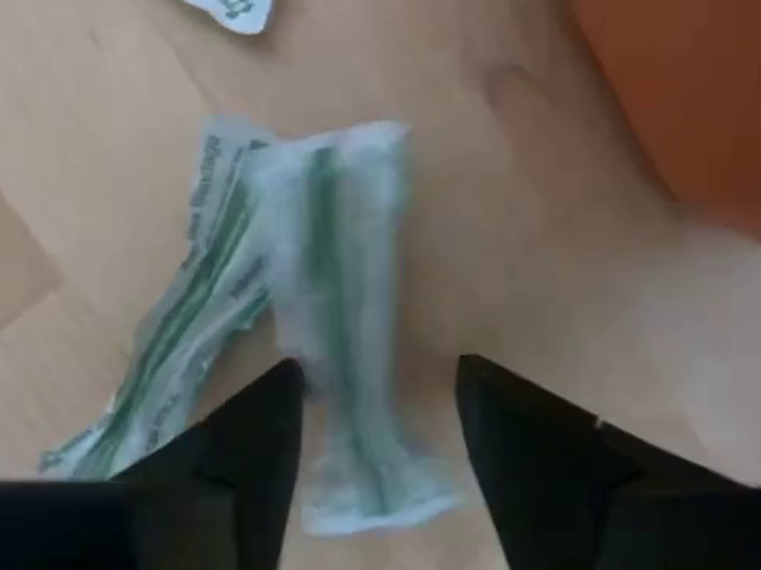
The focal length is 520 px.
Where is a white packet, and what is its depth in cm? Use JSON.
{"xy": [328, 179], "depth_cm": 9.9}
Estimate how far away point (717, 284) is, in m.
0.11
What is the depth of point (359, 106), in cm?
10.3
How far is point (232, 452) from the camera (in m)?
0.07
